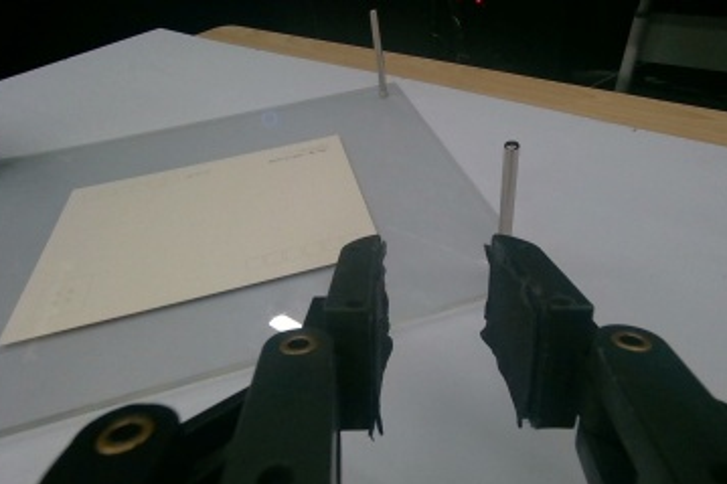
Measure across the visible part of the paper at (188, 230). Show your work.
True size ≈ 18.5 cm
Endpoints: (35, 268), (357, 190)
Apparent size = √((357 - 35)² + (268 - 190)²) = 331 px
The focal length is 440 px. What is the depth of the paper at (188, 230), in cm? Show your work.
Depth = focal length × true size / apparent size = 440 × 18.5 / 331 = 24.6 cm
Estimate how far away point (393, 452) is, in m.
0.158
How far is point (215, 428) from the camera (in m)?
0.063
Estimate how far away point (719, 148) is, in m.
0.288
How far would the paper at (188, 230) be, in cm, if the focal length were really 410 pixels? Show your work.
Depth = focal length × true size / apparent size = 410 × 18.5 / 331 = 22.9 cm
